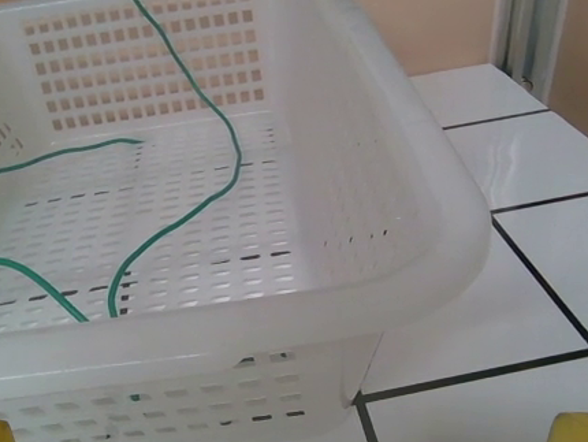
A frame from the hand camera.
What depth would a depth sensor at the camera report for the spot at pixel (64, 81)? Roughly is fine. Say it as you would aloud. Forty centimetres
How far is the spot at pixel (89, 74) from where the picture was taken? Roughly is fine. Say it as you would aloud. Forty centimetres
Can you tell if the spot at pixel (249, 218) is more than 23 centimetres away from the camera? Yep
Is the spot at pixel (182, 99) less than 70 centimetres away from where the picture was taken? Yep
